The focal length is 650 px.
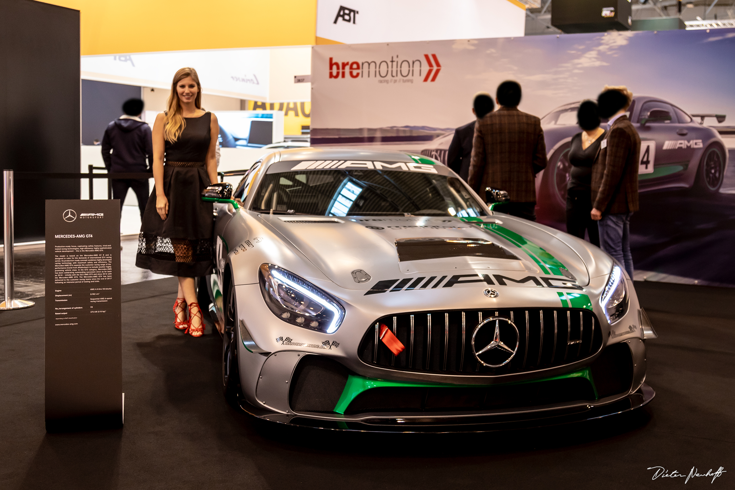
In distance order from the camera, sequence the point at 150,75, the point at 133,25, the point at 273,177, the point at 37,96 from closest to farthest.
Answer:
the point at 273,177
the point at 37,96
the point at 133,25
the point at 150,75

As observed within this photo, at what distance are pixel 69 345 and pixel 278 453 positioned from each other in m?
0.92

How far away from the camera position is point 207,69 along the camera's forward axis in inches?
512

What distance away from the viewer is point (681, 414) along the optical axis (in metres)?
2.97

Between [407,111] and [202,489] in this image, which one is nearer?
[202,489]

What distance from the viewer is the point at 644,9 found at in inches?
906

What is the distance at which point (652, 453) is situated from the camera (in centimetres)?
252

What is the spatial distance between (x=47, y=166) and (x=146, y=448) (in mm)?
7010

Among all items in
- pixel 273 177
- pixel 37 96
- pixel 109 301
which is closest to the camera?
pixel 109 301

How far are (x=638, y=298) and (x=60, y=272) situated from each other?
5.00 m

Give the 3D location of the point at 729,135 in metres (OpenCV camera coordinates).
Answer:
(3.55, -1.07, 6.39)

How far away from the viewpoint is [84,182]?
11.9 m

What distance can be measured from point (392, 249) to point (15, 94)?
716cm

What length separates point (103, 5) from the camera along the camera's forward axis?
10328mm

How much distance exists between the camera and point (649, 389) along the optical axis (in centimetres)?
276

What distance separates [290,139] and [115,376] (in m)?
10.9

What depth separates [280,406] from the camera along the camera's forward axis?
237 centimetres

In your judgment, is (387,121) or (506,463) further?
(387,121)

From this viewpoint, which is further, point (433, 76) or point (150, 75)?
point (150, 75)

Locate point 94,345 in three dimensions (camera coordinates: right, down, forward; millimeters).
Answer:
(-1079, 398, 2576)

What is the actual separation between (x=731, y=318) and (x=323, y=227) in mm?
3792

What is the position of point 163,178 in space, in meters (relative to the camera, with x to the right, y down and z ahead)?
(-1.29, -0.42, 4.11)

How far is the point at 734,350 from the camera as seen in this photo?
4176 mm
